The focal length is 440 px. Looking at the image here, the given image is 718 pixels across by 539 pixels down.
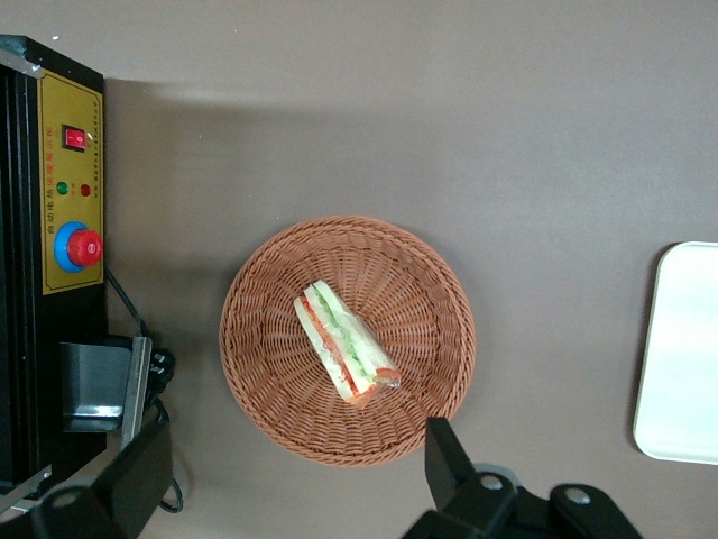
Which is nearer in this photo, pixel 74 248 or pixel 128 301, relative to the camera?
pixel 74 248

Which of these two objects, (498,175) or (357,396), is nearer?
(357,396)

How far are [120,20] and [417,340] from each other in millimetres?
524

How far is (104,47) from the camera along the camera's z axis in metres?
0.524

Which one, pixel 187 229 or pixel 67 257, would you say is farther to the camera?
pixel 187 229

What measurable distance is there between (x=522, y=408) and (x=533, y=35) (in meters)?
0.437

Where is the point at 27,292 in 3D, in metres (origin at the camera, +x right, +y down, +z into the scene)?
(-0.334, 0.017, 0.431)

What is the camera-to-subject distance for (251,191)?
53.1cm

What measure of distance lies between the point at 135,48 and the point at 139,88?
46mm

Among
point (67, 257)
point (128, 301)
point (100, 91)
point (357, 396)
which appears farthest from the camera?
point (128, 301)

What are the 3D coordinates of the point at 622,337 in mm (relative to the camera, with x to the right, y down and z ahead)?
(311, 74, 518)

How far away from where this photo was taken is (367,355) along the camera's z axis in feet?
1.423

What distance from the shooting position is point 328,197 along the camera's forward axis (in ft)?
1.719

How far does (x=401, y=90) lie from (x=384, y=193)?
119mm

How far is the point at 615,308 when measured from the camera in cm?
51.4

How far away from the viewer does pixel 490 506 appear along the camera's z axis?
96 millimetres

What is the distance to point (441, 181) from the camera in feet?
1.677

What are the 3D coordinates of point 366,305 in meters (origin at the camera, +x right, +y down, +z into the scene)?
(0.005, 0.037, 0.519)

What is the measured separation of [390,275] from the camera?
0.514 meters

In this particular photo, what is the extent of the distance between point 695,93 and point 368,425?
530 mm

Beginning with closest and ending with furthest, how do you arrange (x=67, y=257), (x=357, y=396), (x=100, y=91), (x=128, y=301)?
(x=357, y=396) < (x=67, y=257) < (x=100, y=91) < (x=128, y=301)

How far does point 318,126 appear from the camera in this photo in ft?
1.689

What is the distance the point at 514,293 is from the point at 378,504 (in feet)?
1.072
